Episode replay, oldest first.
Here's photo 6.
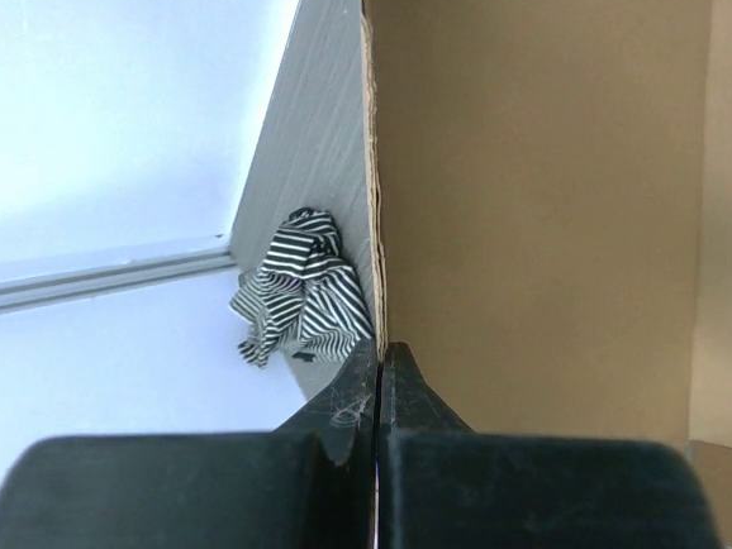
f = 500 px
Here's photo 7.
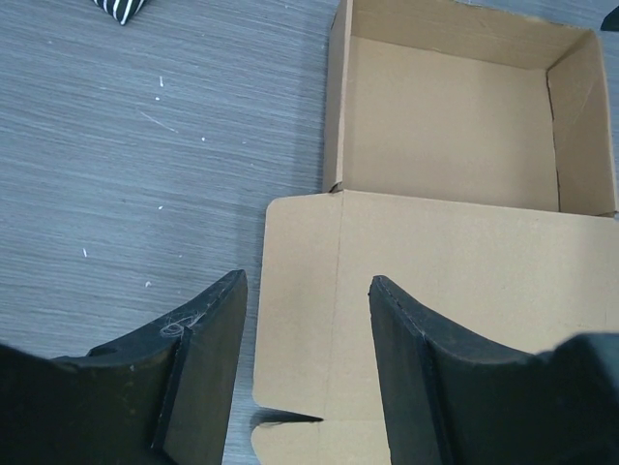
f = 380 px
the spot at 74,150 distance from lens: 321 mm
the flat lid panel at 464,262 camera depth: 316 mm
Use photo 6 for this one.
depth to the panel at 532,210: 195 mm
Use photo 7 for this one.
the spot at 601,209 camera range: 356 mm
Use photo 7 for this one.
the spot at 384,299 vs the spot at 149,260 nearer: the spot at 384,299
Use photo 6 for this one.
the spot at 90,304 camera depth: 695 mm
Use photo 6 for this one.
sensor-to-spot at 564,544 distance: 30 mm
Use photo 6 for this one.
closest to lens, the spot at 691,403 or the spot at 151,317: the spot at 691,403
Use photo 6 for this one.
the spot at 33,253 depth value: 650 mm
